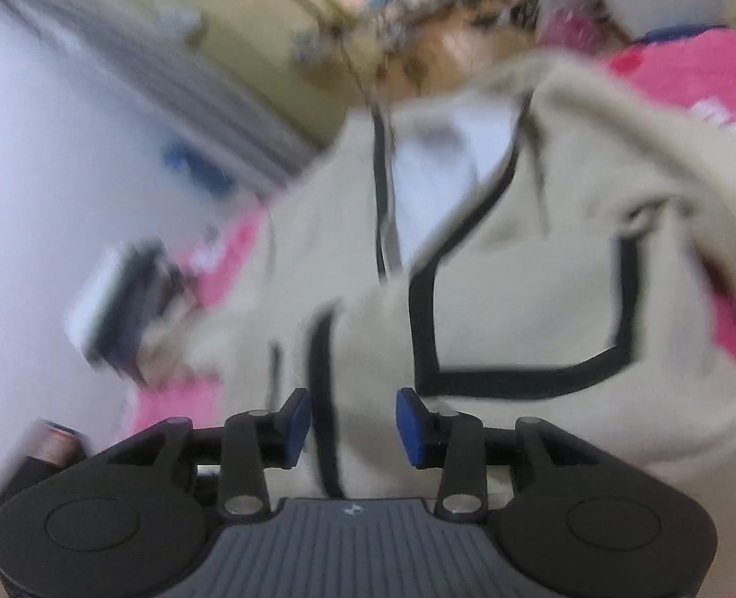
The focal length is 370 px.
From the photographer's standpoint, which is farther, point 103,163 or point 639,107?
point 103,163

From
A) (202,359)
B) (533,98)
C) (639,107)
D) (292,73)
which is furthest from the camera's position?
(292,73)

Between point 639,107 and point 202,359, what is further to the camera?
point 202,359

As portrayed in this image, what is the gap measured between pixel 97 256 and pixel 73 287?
159mm

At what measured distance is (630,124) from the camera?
0.471 ft

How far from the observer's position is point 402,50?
199.7 cm

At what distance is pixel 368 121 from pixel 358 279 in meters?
0.21

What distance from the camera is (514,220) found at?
0.20 m

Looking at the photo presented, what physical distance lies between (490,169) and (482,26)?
1.70 metres

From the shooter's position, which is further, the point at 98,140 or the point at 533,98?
the point at 98,140

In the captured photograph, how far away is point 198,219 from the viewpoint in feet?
4.93

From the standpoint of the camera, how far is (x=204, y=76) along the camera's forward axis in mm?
1253

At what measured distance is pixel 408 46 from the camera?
6.401 ft

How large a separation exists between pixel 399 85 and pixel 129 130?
1.34 meters

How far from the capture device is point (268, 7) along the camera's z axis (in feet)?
4.79

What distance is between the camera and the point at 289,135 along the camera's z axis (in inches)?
60.82

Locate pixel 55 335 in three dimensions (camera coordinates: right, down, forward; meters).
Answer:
(-1.172, 0.126, 1.035)

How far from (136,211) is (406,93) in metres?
1.35

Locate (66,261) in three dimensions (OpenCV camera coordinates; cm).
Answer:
(-115.3, -15.7, 108.5)

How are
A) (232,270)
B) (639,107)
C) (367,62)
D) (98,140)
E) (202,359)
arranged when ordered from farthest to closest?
(367,62), (98,140), (232,270), (202,359), (639,107)

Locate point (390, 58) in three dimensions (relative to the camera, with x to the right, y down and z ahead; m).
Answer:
(0.156, -1.564, 2.066)

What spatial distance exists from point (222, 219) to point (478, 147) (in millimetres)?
1567

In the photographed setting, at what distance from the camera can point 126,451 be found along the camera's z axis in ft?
0.20
